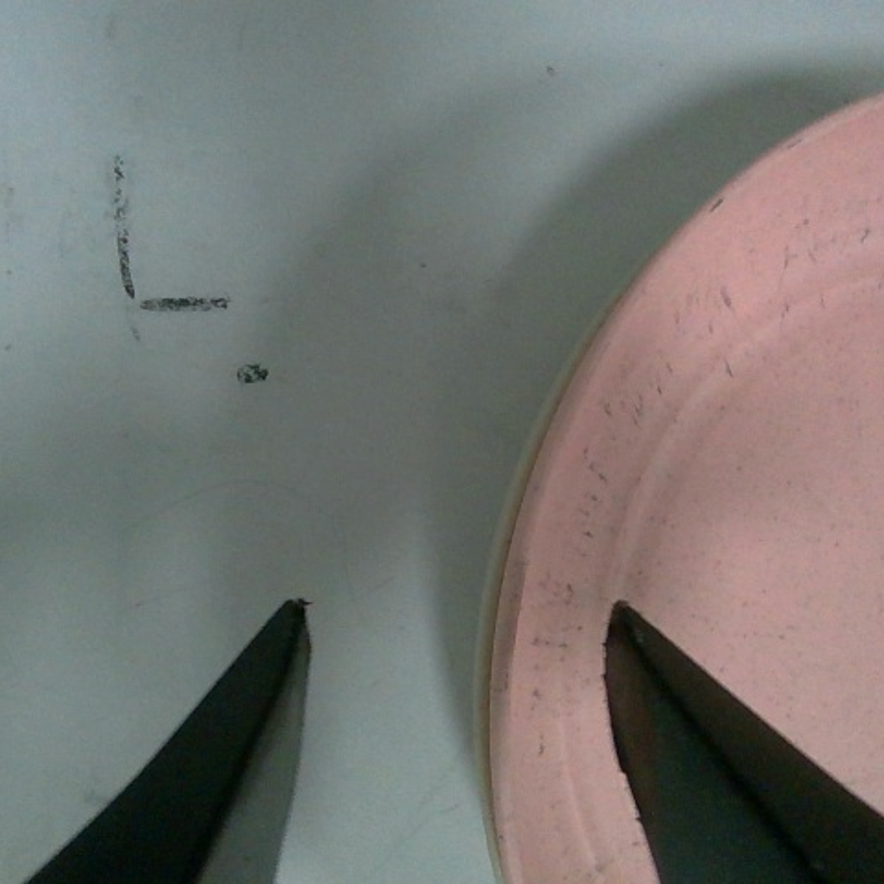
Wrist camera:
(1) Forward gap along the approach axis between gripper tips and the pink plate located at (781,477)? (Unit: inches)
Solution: 2.3 in
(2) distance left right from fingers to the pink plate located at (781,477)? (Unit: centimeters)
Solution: 8.0 cm right
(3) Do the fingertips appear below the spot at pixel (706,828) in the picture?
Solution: no
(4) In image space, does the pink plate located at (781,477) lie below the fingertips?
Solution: no
